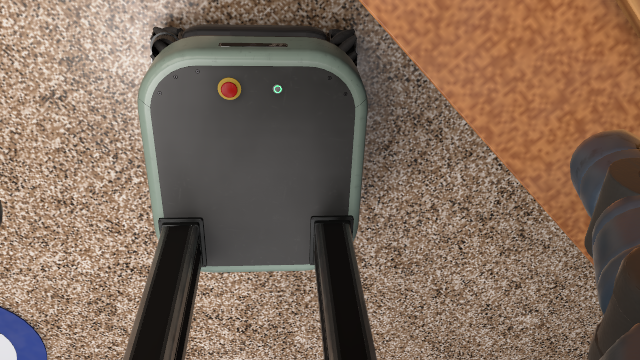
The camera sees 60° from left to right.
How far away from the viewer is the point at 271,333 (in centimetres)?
184.0

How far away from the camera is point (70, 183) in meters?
1.51

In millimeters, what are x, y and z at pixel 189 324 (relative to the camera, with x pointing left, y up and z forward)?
(267, -296, 1143)

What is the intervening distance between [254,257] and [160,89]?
465 millimetres

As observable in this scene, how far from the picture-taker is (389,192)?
5.239 ft

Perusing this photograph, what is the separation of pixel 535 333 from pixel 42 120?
1682 mm

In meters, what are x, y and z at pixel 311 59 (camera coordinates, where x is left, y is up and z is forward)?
(0.017, 0.242, 1.120)

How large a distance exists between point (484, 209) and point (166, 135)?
0.96m

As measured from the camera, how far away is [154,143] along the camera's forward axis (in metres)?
1.19

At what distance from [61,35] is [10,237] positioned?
631mm

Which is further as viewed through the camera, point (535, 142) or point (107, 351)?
point (107, 351)

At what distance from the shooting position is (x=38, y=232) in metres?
1.58

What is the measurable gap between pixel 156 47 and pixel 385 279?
0.98 m

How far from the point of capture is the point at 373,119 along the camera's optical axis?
1478 millimetres

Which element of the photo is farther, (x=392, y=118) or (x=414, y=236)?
(x=414, y=236)

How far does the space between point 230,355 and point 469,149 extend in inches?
40.90

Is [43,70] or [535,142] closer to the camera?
[535,142]

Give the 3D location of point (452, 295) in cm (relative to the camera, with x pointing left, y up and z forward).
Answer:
(-43.1, -37.6, 181.3)

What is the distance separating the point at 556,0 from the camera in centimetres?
38.8

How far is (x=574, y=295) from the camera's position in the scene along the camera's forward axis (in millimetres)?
1852

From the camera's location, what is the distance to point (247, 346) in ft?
6.11

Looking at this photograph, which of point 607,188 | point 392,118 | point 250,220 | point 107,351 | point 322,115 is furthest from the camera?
point 107,351

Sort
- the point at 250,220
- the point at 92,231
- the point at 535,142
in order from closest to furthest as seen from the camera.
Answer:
the point at 535,142
the point at 250,220
the point at 92,231
